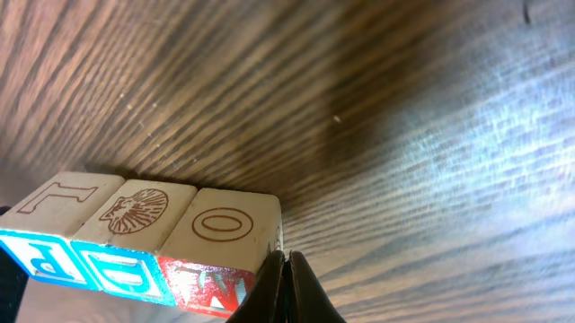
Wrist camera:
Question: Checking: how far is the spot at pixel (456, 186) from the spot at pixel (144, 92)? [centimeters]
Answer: 9.6 centimeters

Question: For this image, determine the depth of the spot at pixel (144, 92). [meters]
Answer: 0.092 meters

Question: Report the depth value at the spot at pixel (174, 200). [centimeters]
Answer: 10.5 centimeters

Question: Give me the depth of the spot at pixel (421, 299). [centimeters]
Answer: 11.1 centimeters

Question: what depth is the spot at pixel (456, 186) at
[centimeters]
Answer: 7.8 centimeters

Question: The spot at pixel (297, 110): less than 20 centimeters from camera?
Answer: yes

